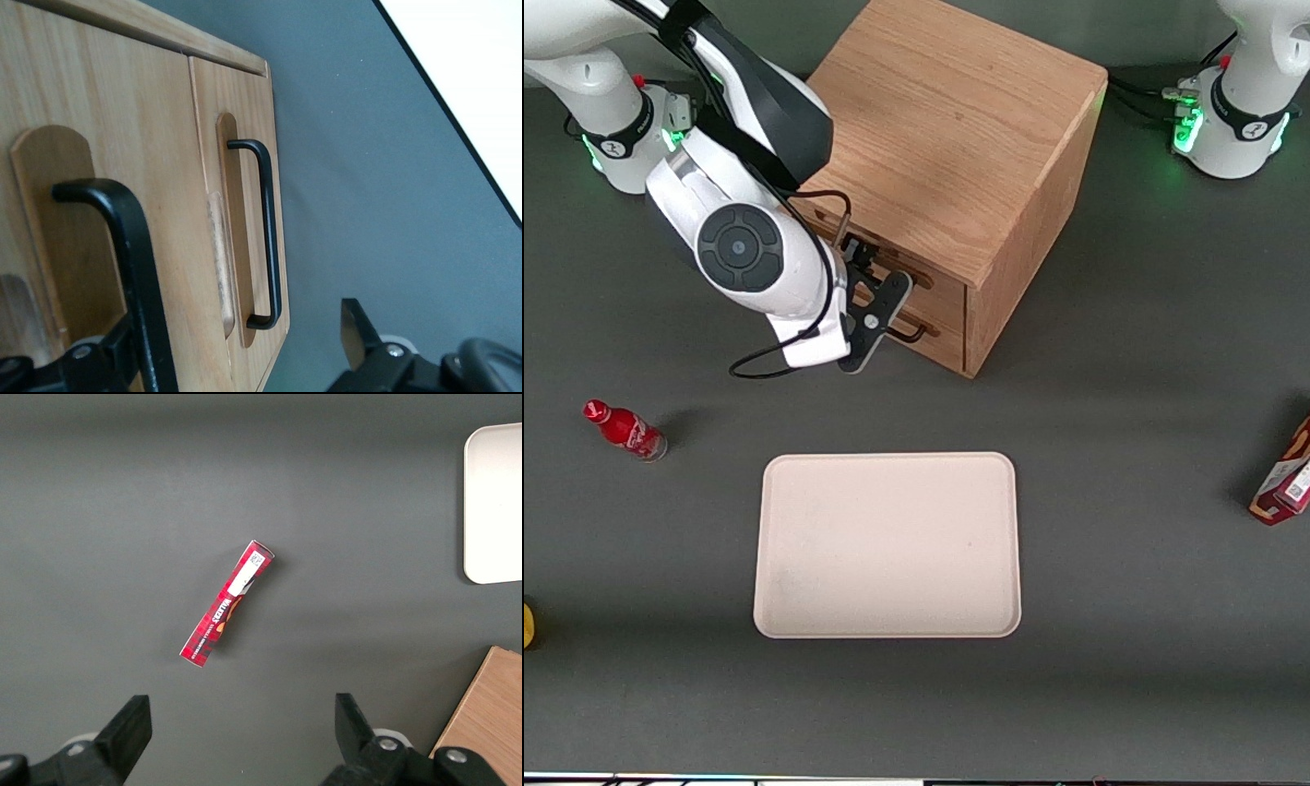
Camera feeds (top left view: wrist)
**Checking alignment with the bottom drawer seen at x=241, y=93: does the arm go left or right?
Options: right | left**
left

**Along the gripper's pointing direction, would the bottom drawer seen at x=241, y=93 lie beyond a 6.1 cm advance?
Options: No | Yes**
Yes

